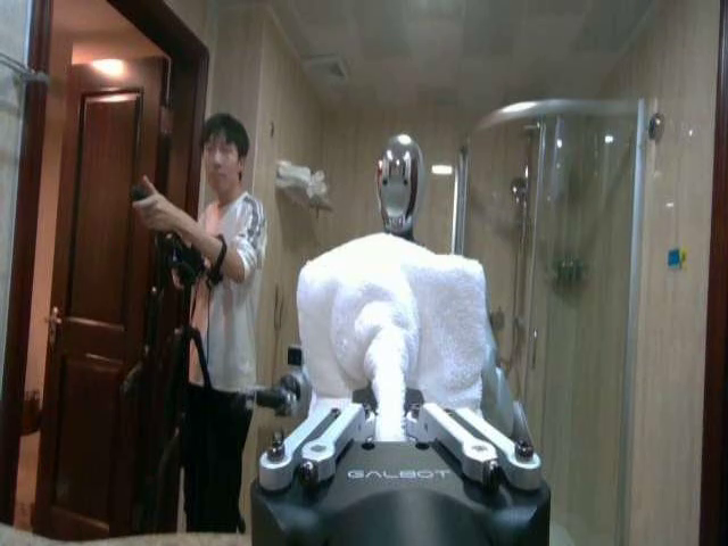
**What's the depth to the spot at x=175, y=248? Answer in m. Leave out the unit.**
1.21

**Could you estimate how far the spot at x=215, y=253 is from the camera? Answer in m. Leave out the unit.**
1.26

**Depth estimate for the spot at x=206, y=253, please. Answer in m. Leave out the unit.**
1.24

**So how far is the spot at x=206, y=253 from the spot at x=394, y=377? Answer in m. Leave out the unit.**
1.20

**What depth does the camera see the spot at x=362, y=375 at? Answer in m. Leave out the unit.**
0.22

